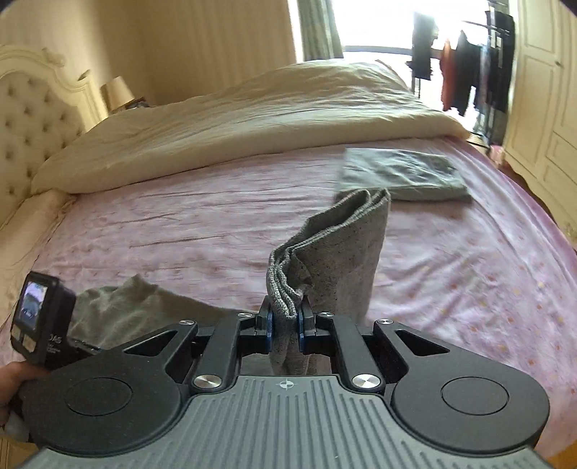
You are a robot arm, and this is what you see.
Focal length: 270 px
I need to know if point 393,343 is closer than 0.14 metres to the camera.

Yep.

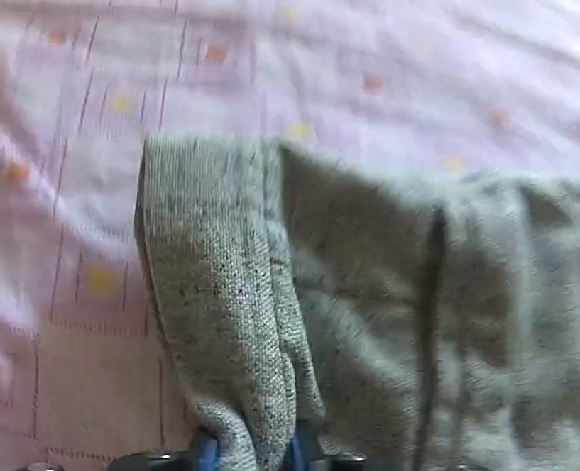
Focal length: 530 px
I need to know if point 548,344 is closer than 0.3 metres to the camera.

Yep.

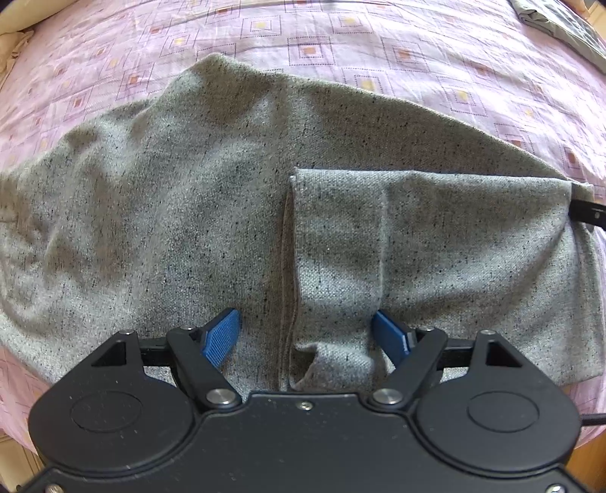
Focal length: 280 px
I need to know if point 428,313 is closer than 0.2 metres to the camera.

Yep.

